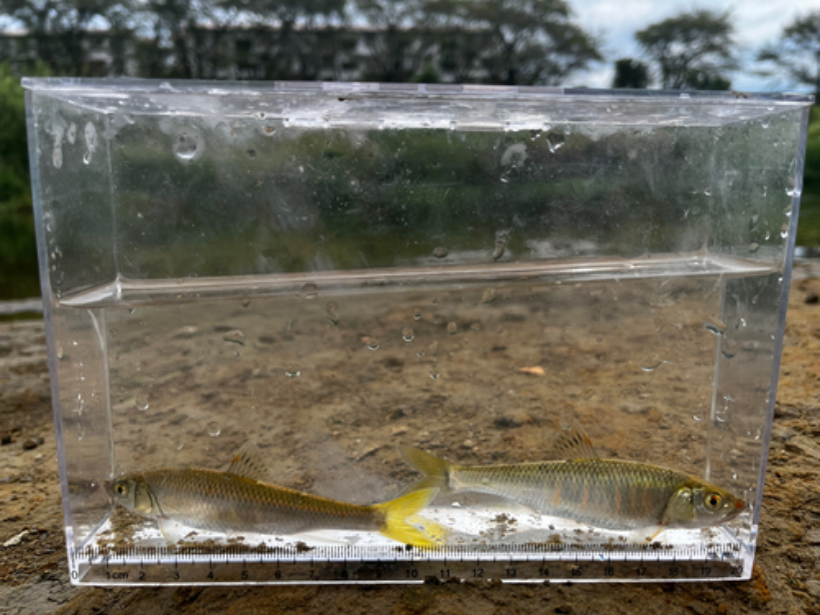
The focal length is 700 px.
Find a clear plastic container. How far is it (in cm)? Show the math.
Pixel: (412, 322)
Edge pixels: (51, 328), (779, 315)
Span in the image = √((779 − 51)² + (328 − 315)²) = 728 px
True span ≈ 22.7 cm
Depth = focal length × true span ÷ span in the image = 700 × 22.7 ÷ 728 = 21.8 cm
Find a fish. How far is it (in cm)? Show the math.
Pixel: (589, 489)
Edge pixels: (405, 460), (743, 509)
Span in the image = √((743 − 405)² + (509 − 460)²) = 342 px
True span ≈ 9.6 cm
Depth = focal length × true span ÷ span in the image = 700 × 9.6 ÷ 342 = 19.6 cm
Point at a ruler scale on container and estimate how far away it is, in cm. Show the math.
Pixel: (405, 563)
Edge pixels: (71, 573), (750, 563)
Span in the image = √((750 − 71)² + (573 − 563)²) = 679 px
True span ≈ 20.0 cm
Depth = focal length × true span ÷ span in the image = 700 × 20.0 ÷ 679 = 20.6 cm
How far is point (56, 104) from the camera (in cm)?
19.8
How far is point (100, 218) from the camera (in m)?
0.213
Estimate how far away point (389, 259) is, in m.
0.222
